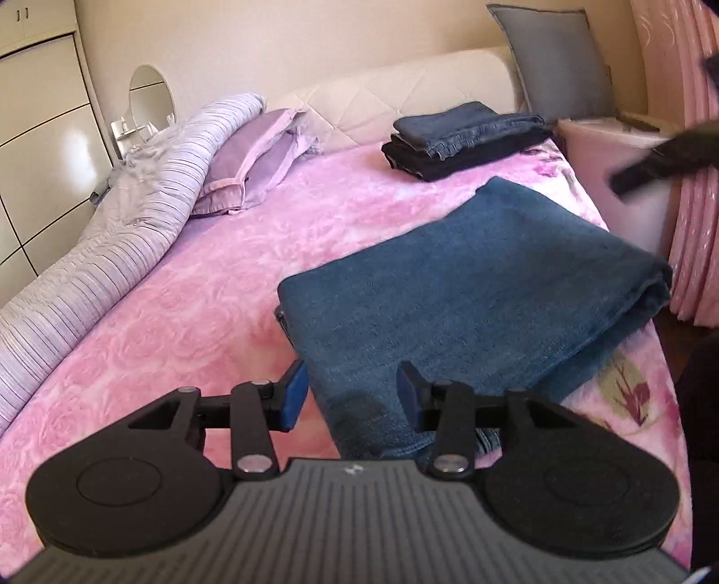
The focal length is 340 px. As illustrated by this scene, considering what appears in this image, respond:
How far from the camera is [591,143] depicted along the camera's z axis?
677mm

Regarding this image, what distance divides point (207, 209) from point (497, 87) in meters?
0.914

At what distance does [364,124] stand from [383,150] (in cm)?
31.1

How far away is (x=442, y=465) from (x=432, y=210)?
18.75 inches

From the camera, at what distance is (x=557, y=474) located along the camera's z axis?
50 millimetres

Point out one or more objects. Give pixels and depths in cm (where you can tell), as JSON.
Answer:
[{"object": "white bin", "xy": [599, 157], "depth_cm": 67.5}, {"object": "rolled lilac striped duvet", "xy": [113, 234], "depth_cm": 65.8}, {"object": "folded blue garment", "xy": [472, 291]}, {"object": "pink bedspread", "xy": [189, 306], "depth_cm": 48.3}, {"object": "headboard", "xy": [404, 95], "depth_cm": 91.9}]

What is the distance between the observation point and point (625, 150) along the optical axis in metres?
0.586

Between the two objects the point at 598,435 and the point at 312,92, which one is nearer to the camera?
the point at 598,435

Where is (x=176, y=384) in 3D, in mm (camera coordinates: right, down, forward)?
(-202, 111, 330)

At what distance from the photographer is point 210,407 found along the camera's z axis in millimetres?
89

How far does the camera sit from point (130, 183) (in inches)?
34.32

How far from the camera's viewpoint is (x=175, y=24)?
1098mm

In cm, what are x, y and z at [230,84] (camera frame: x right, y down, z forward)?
(-56.1, -89.5, 123.6)

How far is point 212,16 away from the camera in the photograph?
3.452 ft

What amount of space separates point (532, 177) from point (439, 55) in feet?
2.450

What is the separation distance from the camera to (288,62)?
1.108 metres

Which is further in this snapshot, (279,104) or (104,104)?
(104,104)

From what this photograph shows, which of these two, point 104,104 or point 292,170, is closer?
point 292,170
